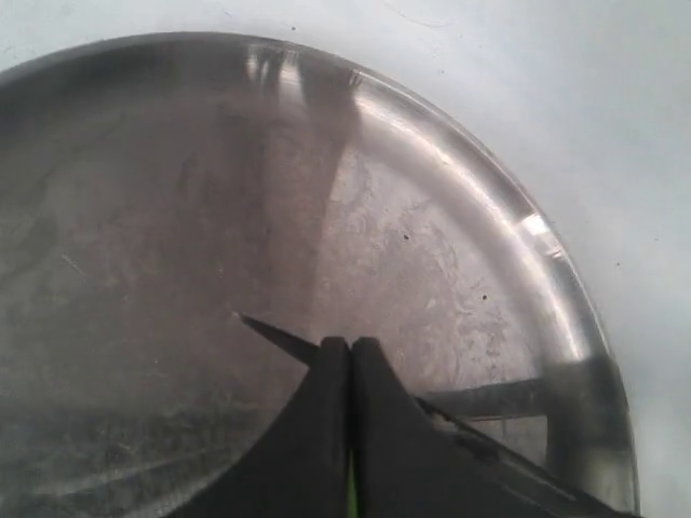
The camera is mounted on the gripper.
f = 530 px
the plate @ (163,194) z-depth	0.169 meters
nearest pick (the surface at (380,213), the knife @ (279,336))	the knife @ (279,336)
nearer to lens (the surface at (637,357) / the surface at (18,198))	the surface at (18,198)
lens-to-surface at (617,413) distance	0.210 meters
